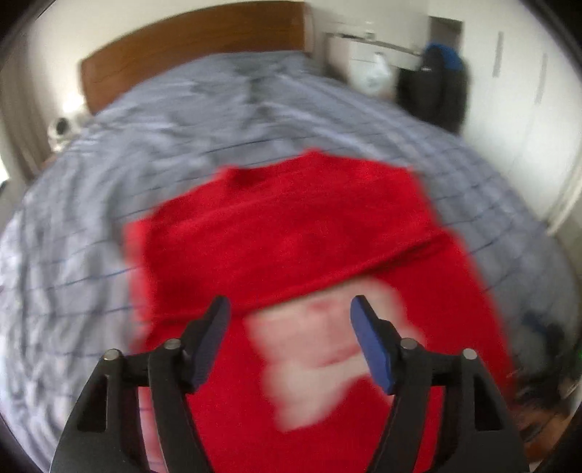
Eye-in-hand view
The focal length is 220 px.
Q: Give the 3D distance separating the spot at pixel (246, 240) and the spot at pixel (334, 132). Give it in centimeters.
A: About 30.2 centimeters.
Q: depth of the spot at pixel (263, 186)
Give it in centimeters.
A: About 27.9 centimeters.
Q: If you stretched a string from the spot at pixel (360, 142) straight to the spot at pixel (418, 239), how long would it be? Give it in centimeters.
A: About 23.2 centimeters.
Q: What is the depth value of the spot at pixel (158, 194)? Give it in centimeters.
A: About 29.3 centimeters.
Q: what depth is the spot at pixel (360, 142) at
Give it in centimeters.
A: About 36.4 centimeters.
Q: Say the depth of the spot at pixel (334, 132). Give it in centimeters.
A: About 39.0 centimeters.
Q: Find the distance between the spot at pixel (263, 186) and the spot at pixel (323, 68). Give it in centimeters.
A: About 179.9 centimeters.
